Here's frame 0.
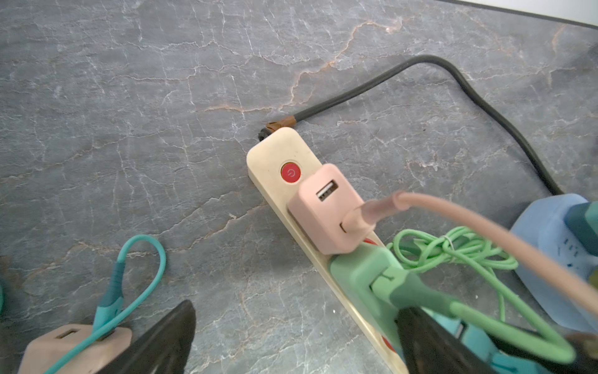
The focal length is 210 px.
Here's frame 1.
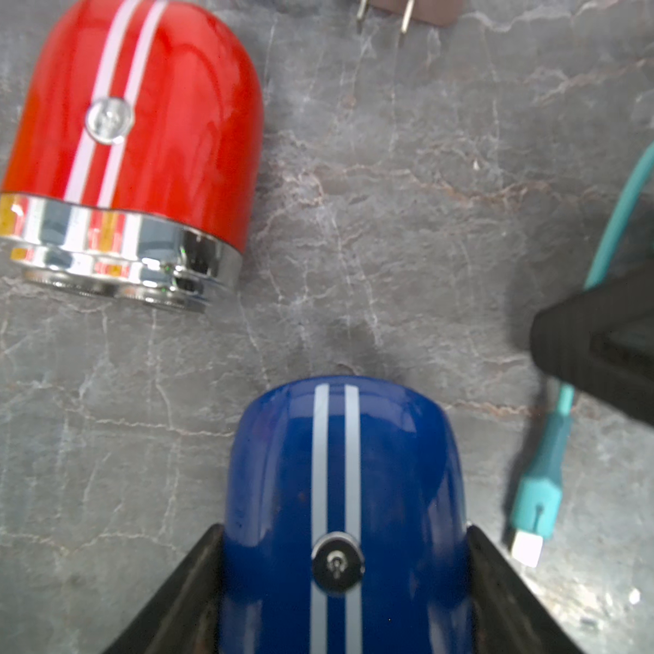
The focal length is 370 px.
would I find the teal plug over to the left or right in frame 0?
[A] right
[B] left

[B] left

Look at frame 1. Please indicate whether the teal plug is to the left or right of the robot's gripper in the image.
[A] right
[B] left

[A] right

